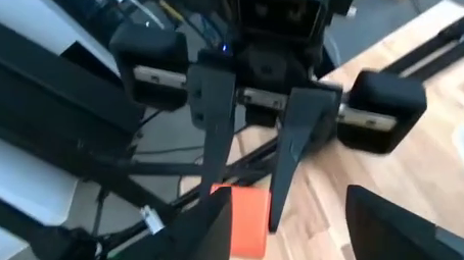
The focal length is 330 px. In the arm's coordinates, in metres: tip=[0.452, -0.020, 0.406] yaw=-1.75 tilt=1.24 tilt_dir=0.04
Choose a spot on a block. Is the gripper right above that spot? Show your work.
Block: at (247, 222)
Where the gripper would land: below the picture
Offset right in the picture ≈ -0.044 m
Offset up in the picture ≈ 0.026 m
Picture right, in the arm's axes = (cos(yaw), sin(yaw)) = (cos(-1.75), sin(-1.75)) = (-0.178, -0.984)
Picture up, in the arm's axes = (-sin(yaw), cos(yaw)) = (0.984, -0.178)
Move = offset right × picture right + offset up × picture up = -0.044 × (-0.178, -0.984) + 0.026 × (0.984, -0.178) = (0.033, 0.039) m
Goal = tip + move = (0.452, -0.020) + (0.033, 0.039) = (0.485, 0.019) m
Distance to move = √(0.033² + 0.039²) = 0.051 m
Lined up (within 0.02 m)? 0.051 ≥ 0.02, so no
